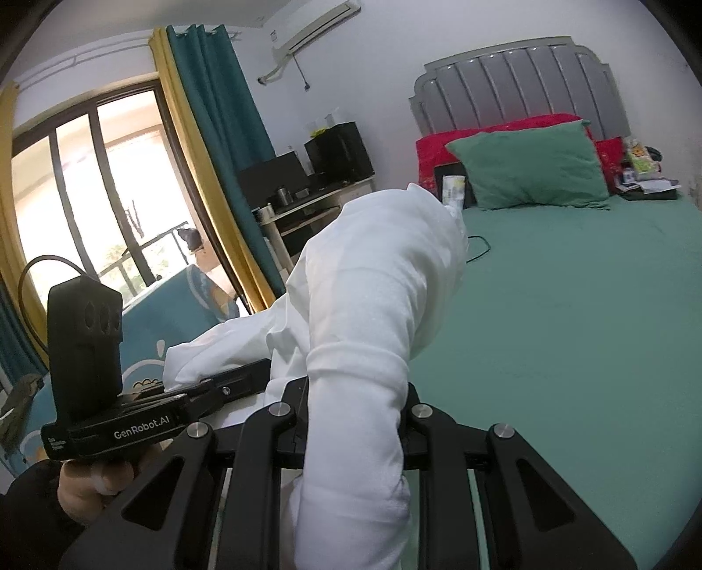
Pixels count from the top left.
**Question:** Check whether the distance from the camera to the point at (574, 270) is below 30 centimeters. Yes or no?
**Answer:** No.

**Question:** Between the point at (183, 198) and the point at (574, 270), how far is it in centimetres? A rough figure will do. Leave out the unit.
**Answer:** 340

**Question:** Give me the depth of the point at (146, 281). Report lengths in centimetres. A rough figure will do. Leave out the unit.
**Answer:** 129

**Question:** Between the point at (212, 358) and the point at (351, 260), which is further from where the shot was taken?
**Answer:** point at (212, 358)

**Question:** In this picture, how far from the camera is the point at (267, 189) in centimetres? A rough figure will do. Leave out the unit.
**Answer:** 169

